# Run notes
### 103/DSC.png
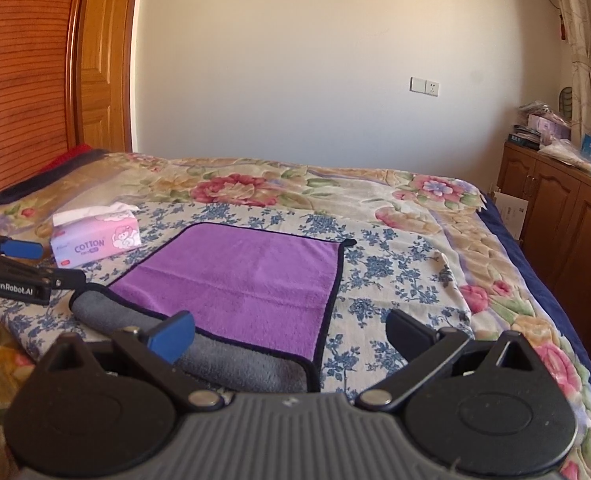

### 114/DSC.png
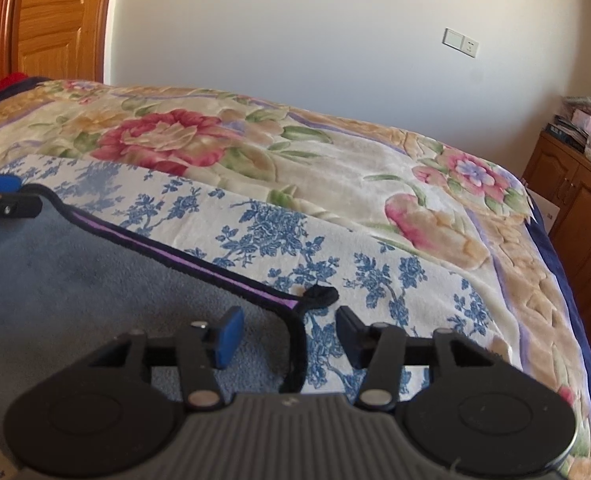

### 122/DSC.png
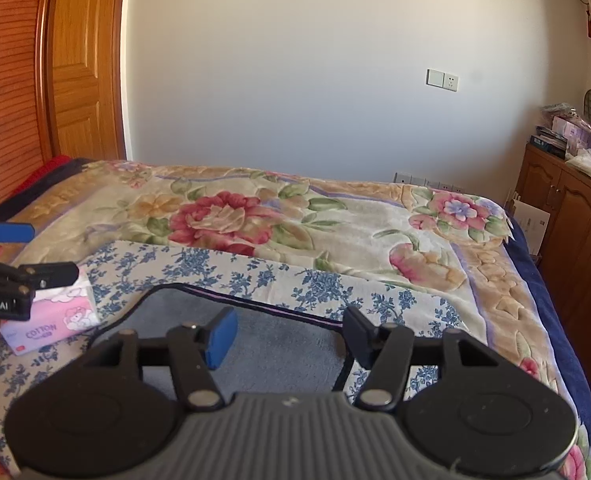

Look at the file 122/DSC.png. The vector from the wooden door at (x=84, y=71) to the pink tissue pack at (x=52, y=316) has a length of 6 ft.
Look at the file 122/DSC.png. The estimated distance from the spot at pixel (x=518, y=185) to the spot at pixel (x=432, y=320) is 5 ft.
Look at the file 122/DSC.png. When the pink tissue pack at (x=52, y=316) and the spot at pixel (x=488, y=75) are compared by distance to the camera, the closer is the pink tissue pack at (x=52, y=316).
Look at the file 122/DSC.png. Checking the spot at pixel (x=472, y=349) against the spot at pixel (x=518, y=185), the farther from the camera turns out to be the spot at pixel (x=518, y=185).
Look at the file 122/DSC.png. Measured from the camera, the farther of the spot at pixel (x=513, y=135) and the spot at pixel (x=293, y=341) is the spot at pixel (x=513, y=135).
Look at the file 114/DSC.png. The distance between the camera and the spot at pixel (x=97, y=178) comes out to 1 ft.
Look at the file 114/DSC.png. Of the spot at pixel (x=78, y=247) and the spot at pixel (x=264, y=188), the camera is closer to the spot at pixel (x=78, y=247).
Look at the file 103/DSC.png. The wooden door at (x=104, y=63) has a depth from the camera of 4 ft.
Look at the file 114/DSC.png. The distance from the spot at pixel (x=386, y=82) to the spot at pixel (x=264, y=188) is 4 ft.
